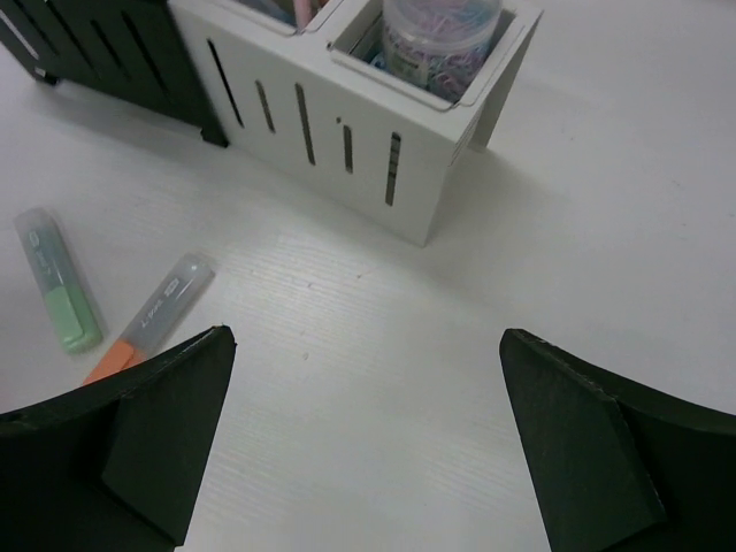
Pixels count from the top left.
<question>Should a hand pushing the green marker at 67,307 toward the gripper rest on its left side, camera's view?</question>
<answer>yes</answer>
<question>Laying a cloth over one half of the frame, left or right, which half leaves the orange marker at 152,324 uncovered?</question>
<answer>right</answer>
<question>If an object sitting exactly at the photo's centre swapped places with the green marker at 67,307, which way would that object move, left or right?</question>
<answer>left</answer>
